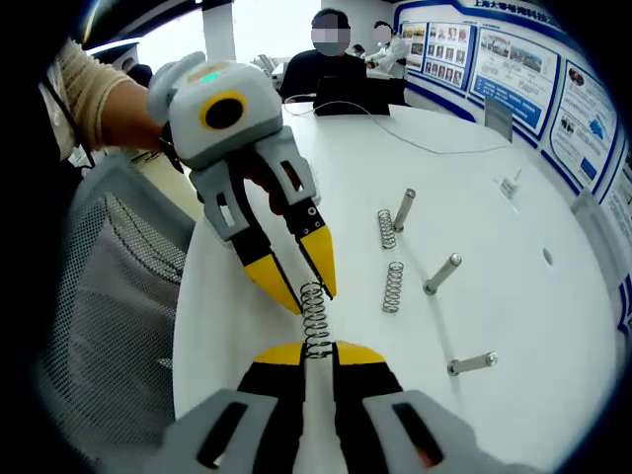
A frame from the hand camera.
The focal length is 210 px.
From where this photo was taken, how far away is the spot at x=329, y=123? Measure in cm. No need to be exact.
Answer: About 45 cm.
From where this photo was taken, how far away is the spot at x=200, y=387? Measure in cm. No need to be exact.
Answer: About 13 cm.
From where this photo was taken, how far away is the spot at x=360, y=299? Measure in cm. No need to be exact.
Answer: About 19 cm.
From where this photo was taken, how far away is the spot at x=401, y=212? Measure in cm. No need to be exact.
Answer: About 22 cm.
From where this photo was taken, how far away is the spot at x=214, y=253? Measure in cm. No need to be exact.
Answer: About 22 cm.
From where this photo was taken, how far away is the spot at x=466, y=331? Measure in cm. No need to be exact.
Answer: About 16 cm.
